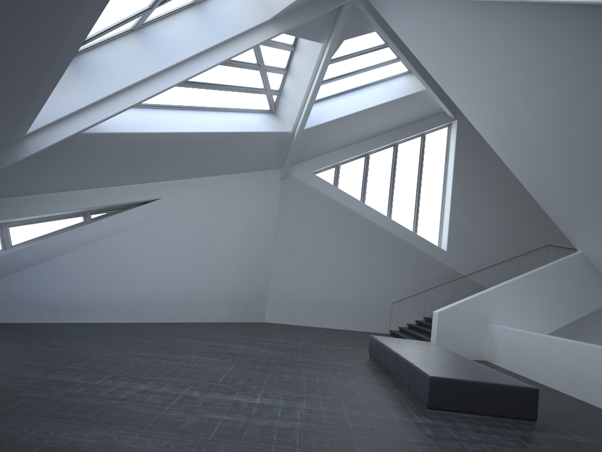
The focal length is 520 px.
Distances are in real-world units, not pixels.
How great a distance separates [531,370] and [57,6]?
478 inches

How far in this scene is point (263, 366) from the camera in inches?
384

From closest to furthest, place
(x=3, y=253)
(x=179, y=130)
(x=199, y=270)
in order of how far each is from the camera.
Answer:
1. (x=3, y=253)
2. (x=179, y=130)
3. (x=199, y=270)

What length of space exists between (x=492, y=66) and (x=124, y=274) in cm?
1062

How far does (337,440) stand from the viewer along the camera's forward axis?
5.54 m

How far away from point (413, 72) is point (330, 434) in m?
15.7

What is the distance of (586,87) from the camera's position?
8.88 meters

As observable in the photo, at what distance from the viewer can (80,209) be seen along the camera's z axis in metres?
13.4

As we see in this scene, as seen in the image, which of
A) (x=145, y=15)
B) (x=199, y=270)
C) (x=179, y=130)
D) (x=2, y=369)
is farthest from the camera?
(x=199, y=270)

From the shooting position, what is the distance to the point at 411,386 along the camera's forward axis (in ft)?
26.2

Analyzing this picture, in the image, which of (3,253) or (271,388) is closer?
(271,388)

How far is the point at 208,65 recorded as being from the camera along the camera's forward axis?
12518 mm

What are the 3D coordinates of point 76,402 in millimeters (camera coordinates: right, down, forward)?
(-2514, 1975, 5829)

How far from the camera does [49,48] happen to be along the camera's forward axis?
17.4ft

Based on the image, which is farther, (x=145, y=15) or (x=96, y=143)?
(x=96, y=143)

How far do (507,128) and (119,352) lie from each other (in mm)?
10758

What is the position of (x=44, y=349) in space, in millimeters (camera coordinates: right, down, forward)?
(-4355, 2105, 8869)

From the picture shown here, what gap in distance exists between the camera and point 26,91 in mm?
6711

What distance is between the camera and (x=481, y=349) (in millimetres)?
15255

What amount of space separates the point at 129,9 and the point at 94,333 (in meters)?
6.84

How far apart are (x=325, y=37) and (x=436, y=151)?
969cm

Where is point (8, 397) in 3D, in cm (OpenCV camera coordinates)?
(-322, 188, 573)
